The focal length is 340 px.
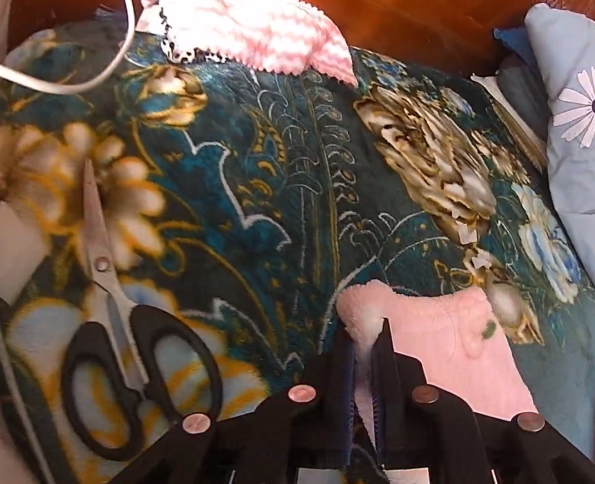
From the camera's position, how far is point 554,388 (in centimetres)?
24.4

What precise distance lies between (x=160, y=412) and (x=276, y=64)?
262 mm

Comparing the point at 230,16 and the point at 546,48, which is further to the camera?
the point at 546,48

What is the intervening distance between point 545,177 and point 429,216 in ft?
1.468

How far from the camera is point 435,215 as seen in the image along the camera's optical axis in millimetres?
281

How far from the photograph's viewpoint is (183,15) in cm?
17.9

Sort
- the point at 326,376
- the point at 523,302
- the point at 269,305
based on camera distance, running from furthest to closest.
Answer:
the point at 523,302, the point at 269,305, the point at 326,376

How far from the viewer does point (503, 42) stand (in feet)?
1.579

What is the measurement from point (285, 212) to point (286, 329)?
69 mm

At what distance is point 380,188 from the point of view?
25.8cm

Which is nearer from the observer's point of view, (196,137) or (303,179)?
(196,137)

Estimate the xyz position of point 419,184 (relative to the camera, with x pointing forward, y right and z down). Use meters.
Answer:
(0.290, 0.109, -0.052)

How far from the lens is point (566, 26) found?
33.1 cm

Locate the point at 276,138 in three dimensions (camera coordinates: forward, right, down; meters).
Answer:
(0.225, -0.016, -0.070)

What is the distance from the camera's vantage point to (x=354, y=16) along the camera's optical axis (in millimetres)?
361

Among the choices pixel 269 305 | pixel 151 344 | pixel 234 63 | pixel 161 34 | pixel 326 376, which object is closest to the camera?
pixel 326 376

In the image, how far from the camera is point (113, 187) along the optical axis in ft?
0.487

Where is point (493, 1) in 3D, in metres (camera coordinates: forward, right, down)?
(0.395, 0.308, -0.408)

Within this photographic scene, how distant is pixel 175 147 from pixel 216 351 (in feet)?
0.364

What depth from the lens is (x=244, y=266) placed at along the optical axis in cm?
16.6

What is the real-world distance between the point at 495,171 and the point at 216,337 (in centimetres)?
43.2

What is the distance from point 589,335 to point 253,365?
1.555 ft

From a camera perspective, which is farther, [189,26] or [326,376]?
[189,26]
